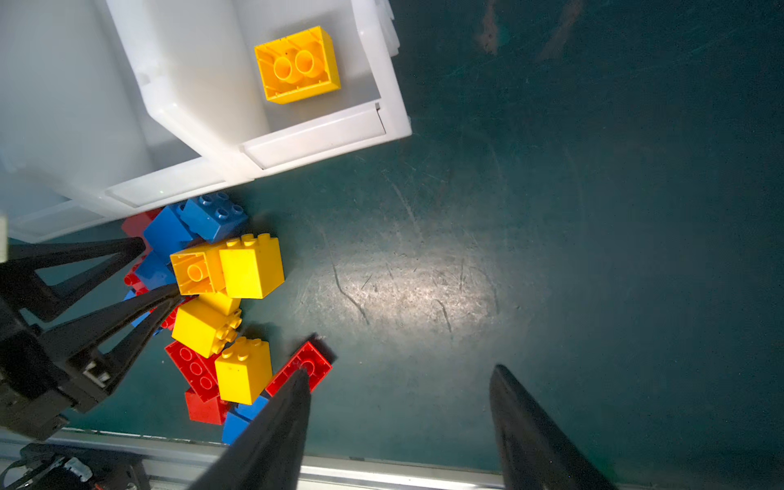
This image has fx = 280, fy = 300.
Q1. From the camera's view, to sweep the blue brick @ <153, 271> away from the gripper, do you sweep to the left?
(1) no
(2) yes
A1. 2

Q2. Splitting the image down the middle, would the left piece hold more or less of the blue lego @ <213, 217> than the right piece?
(1) less
(2) more
A2. 2

Q3. Is the gripper's horizontal pixel coordinate smaller or larger than the yellow brick @ <243, 366>'s, when x is measured from the left edge of the camera image?
(1) smaller
(2) larger
A3. 2

